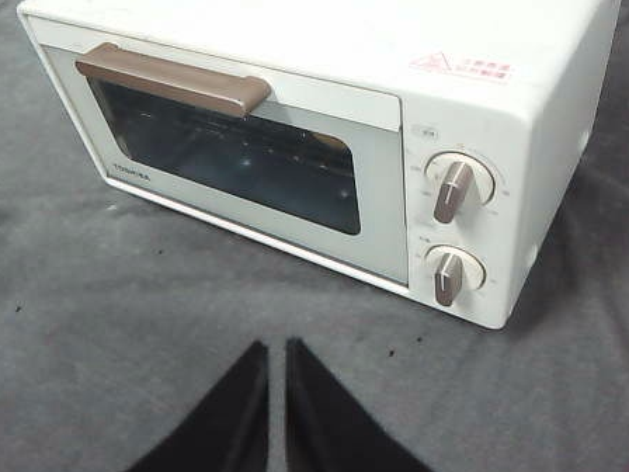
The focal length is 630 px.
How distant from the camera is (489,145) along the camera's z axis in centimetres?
30.9

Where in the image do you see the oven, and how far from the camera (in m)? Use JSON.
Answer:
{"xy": [347, 70], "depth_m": 0.326}

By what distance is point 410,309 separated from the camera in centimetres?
46.8

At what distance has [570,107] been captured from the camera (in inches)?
14.45

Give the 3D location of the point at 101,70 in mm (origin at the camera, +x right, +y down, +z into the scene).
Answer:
(-135, -105, 392)

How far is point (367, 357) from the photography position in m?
0.45

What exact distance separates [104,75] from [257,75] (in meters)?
0.11

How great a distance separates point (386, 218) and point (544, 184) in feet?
0.30

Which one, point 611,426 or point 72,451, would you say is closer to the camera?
point 611,426

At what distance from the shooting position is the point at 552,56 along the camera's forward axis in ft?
1.02

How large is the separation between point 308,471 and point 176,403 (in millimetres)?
368

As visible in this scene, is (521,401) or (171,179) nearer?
(521,401)

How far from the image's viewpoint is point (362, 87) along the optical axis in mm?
323

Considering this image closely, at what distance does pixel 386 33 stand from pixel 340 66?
37mm

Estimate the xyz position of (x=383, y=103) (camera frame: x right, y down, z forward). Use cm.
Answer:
(3.5, -6.8, 32.3)

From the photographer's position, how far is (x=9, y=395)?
0.46 m

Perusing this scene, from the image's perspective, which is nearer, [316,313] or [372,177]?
[372,177]

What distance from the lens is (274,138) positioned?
49.1 centimetres
